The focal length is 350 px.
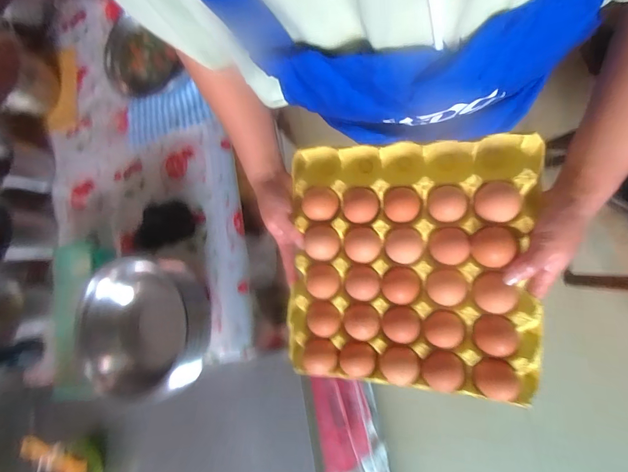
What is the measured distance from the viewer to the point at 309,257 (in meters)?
0.451

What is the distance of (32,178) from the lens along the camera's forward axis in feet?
2.783

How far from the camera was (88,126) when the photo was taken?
2.846 ft

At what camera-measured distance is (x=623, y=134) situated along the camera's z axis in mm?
326

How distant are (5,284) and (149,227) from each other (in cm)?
40.2

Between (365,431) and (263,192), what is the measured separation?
865 mm

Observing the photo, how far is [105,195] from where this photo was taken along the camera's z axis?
83.8 cm

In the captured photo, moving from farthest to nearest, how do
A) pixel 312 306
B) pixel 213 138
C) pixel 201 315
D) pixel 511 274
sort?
pixel 213 138, pixel 201 315, pixel 312 306, pixel 511 274

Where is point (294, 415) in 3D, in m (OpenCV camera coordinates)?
(-0.038, 0.351, 0.680)

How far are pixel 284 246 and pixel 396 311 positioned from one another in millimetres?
172

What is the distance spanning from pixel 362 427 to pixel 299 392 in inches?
17.42

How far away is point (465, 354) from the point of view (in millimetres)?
391

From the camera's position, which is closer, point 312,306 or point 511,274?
point 511,274

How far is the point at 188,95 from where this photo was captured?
767mm

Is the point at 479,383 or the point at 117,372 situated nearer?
the point at 479,383

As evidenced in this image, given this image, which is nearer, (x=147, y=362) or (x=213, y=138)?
(x=147, y=362)

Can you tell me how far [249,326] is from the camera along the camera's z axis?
69.7 centimetres

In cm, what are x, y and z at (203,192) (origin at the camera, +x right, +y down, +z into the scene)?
(-23.2, -9.0, 72.7)

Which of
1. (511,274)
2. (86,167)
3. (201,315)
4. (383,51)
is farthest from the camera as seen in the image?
(86,167)

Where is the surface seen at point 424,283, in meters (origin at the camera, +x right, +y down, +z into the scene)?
(0.133, 0.057, 0.421)

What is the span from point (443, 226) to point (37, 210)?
0.929m

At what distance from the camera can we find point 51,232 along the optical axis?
871 mm

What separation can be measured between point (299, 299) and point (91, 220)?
651 mm
